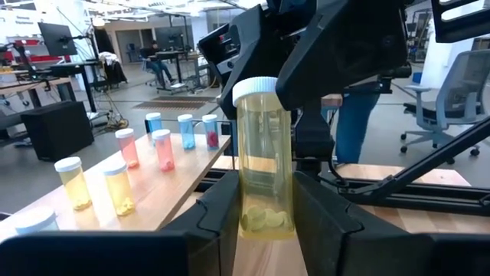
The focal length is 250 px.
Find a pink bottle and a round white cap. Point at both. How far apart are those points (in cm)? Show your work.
Pink bottle: at (161, 135), depth ≈ 37.2 cm
Round white cap: at (259, 84), depth ≈ 10.4 cm
Difference in the image plane ≈ 13.5 cm
Depth difference = 37.2 - 10.4 = 26.8 cm
Straight-line distance = √(difference in the image plane² + depth difference²) = √(13.5² + 26.8²) = 30.0 cm
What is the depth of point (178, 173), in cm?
37.4
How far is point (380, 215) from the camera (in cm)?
46.9
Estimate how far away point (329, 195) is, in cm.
8.1
